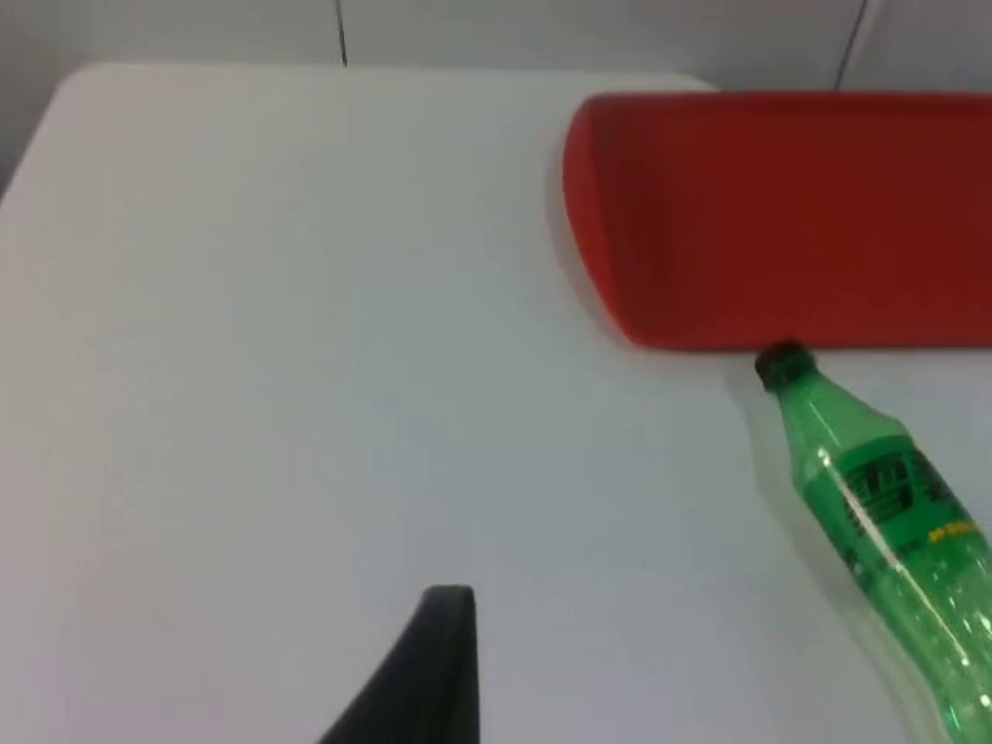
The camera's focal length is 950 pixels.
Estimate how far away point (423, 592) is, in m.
0.464
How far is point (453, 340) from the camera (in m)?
0.573
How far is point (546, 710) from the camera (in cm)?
43.3
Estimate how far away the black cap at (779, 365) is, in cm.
50.9
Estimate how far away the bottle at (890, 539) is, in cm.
43.0
